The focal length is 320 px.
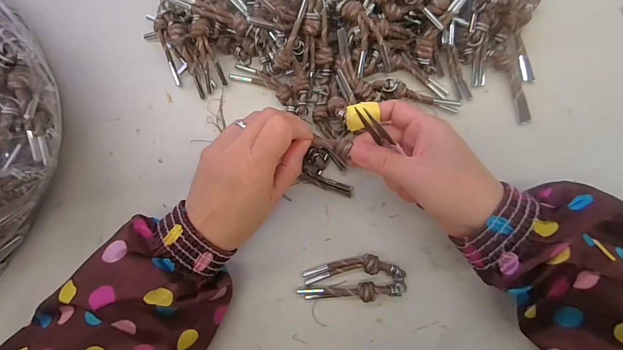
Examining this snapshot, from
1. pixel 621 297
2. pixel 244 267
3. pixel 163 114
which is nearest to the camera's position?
pixel 621 297

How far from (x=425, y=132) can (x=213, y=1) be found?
0.230m

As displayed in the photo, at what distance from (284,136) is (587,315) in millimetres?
235

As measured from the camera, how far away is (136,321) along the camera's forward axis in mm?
219

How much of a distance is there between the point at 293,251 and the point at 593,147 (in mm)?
285

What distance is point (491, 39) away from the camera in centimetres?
30.2

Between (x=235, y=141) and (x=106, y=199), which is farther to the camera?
(x=106, y=199)

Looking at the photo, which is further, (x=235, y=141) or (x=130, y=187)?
(x=130, y=187)

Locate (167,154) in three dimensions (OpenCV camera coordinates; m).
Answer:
(-0.144, -0.021, 0.317)

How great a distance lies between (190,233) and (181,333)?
3.08 inches

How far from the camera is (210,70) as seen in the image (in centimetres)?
31.3

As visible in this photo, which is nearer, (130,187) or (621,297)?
(621,297)

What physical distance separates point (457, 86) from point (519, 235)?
15.9 centimetres

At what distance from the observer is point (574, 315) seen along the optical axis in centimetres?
21.7

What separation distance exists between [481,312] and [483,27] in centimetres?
24.9

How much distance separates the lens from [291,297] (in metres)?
0.288

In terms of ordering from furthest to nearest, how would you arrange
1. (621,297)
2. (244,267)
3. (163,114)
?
(163,114)
(244,267)
(621,297)

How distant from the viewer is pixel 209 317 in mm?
255

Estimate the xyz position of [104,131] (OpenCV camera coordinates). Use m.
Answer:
(-0.209, -0.044, 0.321)

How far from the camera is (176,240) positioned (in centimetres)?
22.9

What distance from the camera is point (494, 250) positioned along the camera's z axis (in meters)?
0.212

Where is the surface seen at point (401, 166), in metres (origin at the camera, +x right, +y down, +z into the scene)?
(0.064, -0.006, 0.227)

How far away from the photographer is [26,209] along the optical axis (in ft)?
0.889
